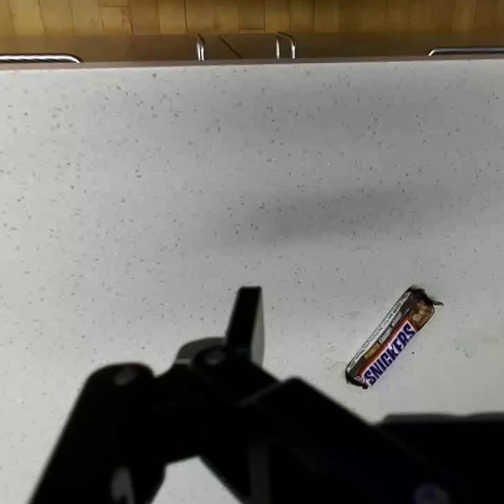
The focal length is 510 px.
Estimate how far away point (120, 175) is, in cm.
38.9
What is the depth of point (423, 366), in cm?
55.0
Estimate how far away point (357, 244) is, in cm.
46.4
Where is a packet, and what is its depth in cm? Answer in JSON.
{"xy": [390, 338], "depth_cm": 49.6}
